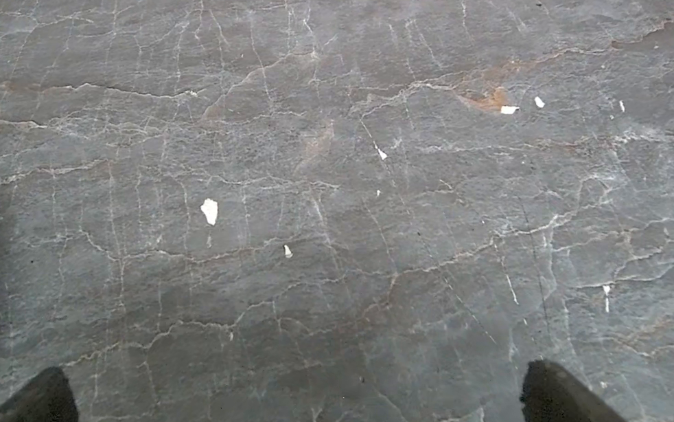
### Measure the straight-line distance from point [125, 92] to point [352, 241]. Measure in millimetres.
Roughly 123 millimetres.

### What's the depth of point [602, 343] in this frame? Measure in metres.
Roughly 0.158 metres.

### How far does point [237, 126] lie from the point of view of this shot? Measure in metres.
Roughly 0.193 metres.

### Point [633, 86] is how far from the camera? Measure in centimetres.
Roughly 20.4 centimetres.

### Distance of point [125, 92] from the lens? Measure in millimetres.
Roughly 201 millimetres.

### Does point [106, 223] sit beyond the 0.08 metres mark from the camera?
Yes.

